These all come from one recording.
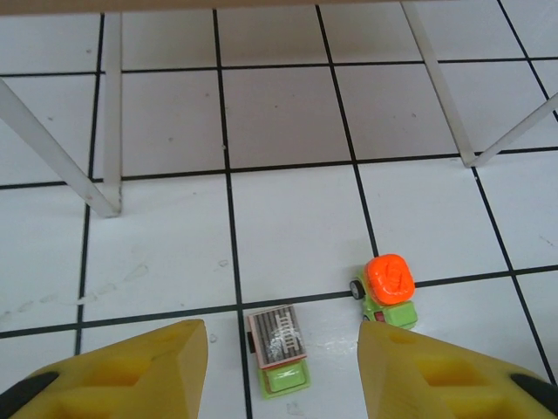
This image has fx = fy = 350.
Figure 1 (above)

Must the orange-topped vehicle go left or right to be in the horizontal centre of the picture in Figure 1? Left.
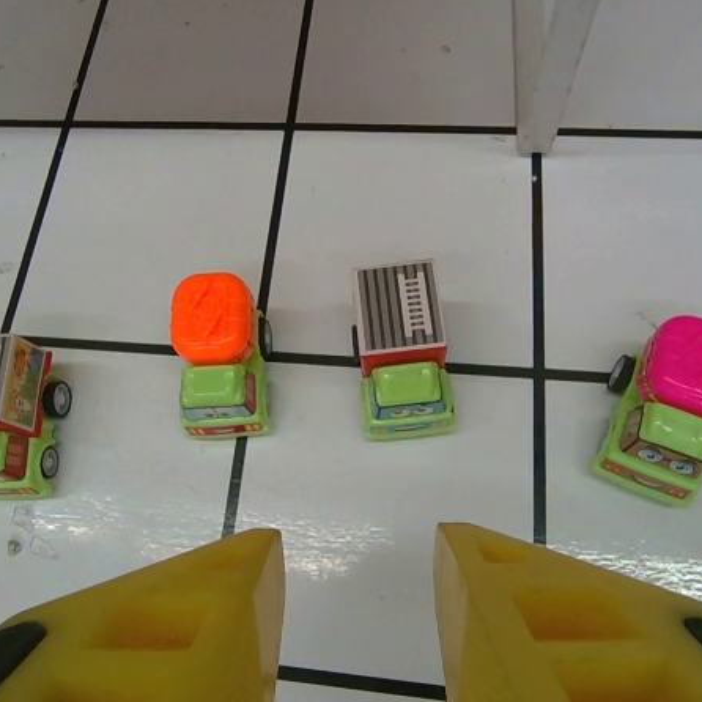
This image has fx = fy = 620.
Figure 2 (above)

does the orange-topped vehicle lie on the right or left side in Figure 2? Left.
